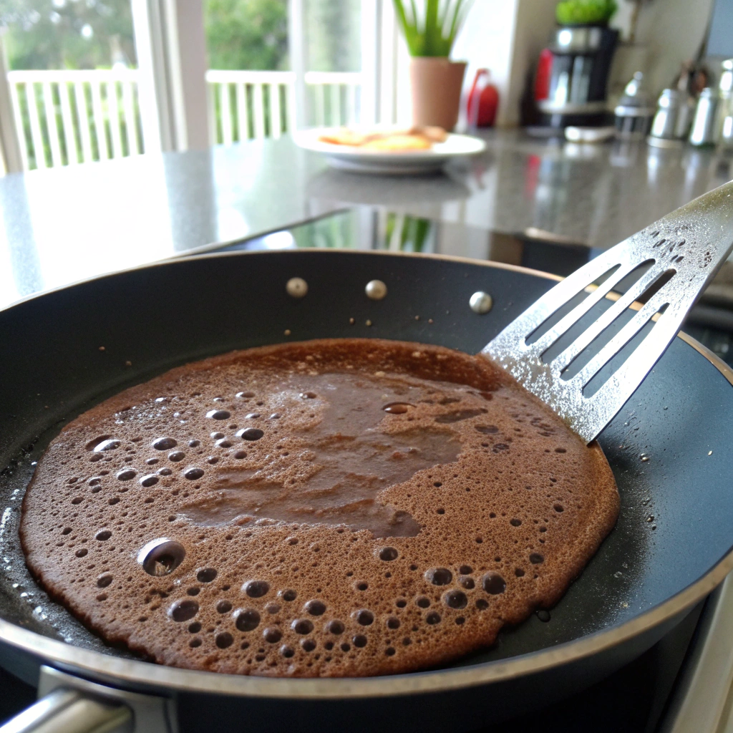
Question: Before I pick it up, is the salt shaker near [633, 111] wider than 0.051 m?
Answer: yes

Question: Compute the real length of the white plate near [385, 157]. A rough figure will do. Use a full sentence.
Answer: The longest visible dimension of the white plate near [385, 157] is 0.3 m.

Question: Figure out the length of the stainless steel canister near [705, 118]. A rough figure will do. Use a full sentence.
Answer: The length of the stainless steel canister near [705, 118] is about 0.1 m.

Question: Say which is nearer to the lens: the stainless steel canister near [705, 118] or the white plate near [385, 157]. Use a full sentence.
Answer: Comparing the stainless steel canister near [705, 118] with the white plate near [385, 157], the nearer to the camera is the white plate.

